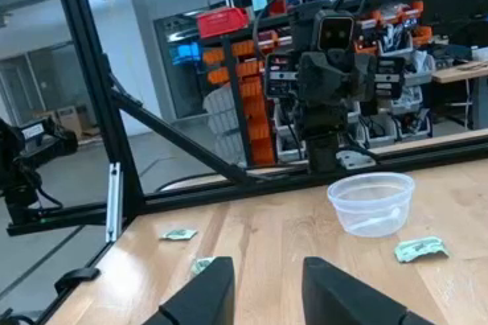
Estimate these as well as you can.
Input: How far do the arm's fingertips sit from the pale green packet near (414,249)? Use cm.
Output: 41.1
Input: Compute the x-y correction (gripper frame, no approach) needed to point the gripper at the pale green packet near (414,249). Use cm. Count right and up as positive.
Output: [19.8, -15.9]
